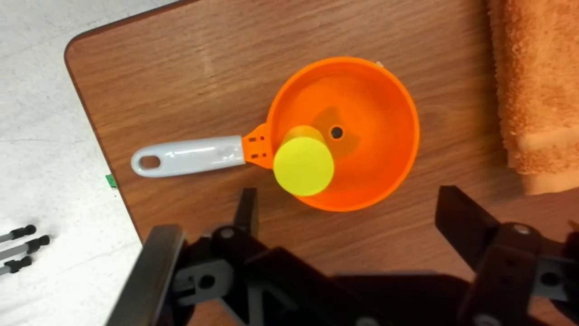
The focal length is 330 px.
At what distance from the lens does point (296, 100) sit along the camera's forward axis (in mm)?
207

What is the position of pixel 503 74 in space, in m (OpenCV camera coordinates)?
(0.132, -0.056, 0.207)

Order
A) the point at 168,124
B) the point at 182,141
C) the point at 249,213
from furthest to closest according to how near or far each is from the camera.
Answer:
the point at 168,124, the point at 182,141, the point at 249,213

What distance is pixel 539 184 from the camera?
0.202 metres

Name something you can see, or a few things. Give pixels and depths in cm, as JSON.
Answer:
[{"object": "pot", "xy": [375, 135], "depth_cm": 21.4}, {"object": "block", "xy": [304, 167], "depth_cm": 15.7}]

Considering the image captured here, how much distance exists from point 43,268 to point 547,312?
116.2 centimetres

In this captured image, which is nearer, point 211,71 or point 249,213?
point 249,213

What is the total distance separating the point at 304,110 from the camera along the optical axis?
21.0 cm

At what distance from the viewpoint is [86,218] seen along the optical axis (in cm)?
93.9

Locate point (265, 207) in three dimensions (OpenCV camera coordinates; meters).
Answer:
(-0.018, 0.029, 0.228)

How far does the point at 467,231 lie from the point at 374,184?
7.3 cm

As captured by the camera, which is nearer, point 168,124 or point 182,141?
point 182,141

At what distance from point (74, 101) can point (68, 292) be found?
0.553 metres

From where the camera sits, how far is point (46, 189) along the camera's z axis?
0.918 m

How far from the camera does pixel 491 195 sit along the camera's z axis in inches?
9.40

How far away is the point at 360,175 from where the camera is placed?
21.5 cm

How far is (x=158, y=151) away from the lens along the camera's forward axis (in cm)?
18.5

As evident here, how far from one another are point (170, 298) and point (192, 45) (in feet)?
0.535
